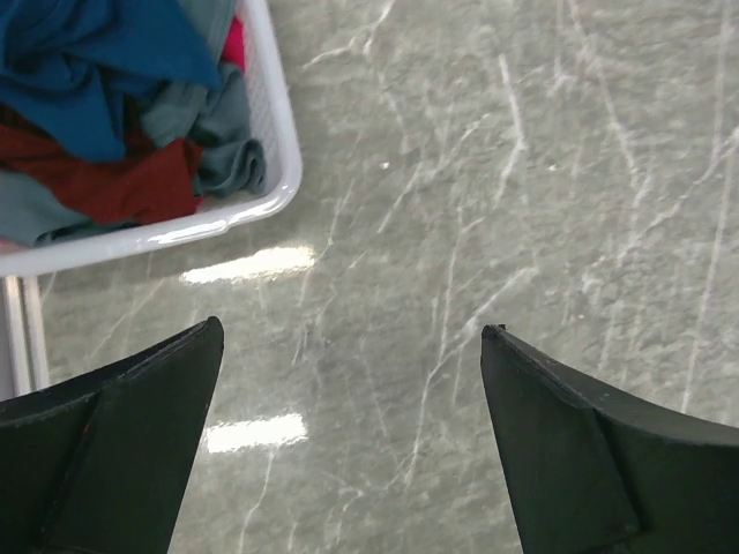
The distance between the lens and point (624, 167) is 19 inches.
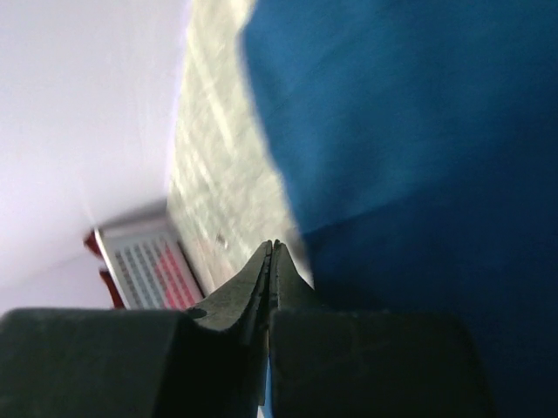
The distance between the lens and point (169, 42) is 6 inches.
